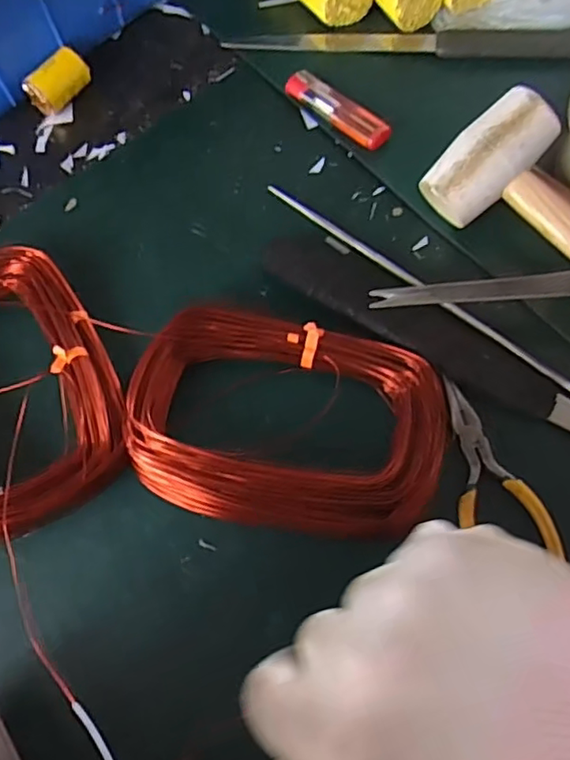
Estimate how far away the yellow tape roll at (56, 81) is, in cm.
46.6
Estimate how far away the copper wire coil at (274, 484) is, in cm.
34.2
